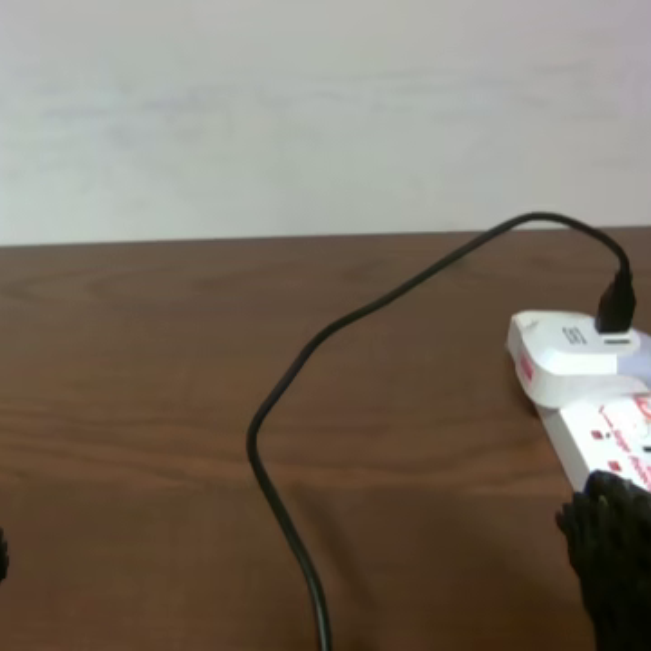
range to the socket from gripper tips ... 11.0 inches
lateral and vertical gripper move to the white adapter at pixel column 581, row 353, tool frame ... right 6.5 inches and down 2.9 inches
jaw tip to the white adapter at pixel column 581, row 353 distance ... 10.8 inches
